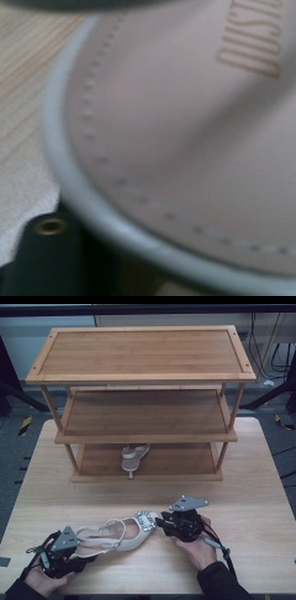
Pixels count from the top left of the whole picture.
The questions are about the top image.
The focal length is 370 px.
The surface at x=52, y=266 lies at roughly 0.062 meters from the camera.
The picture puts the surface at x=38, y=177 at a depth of 0.113 meters.
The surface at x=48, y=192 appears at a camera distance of 0.112 meters.
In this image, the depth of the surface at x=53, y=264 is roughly 0.062 meters.
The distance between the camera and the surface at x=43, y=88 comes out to 0.127 meters.
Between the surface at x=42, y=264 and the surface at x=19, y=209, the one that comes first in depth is the surface at x=42, y=264.
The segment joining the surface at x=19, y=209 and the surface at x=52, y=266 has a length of 0.052 meters.
